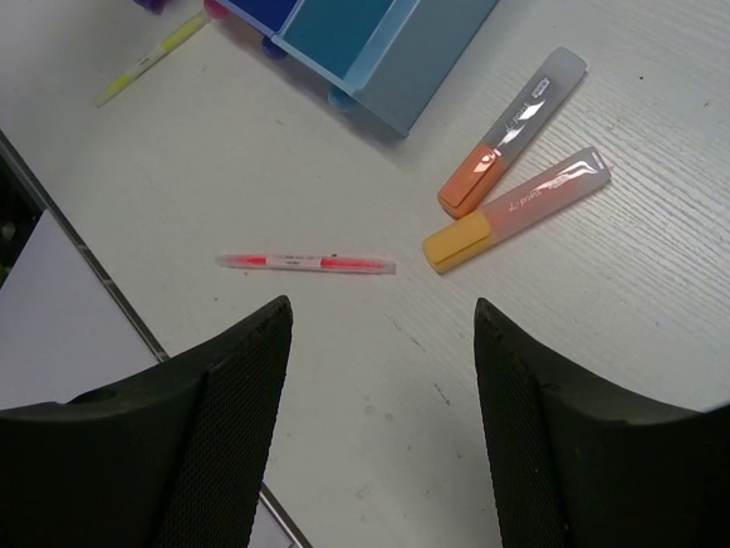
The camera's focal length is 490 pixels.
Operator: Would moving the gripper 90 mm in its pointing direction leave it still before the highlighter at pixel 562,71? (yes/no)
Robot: Yes.
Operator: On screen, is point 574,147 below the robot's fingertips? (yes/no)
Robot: No.
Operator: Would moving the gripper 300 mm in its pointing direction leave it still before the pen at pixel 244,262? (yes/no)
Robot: No.
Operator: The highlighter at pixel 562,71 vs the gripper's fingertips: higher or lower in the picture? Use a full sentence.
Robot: In the picture, the highlighter at pixel 562,71 appears higher than the gripper's fingertips.
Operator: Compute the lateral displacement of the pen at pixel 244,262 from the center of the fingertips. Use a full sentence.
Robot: The horizontal offset in the image from the tool tip to the pen at pixel 244,262 is 11.7 cm left.
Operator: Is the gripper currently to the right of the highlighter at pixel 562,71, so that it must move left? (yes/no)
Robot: No.
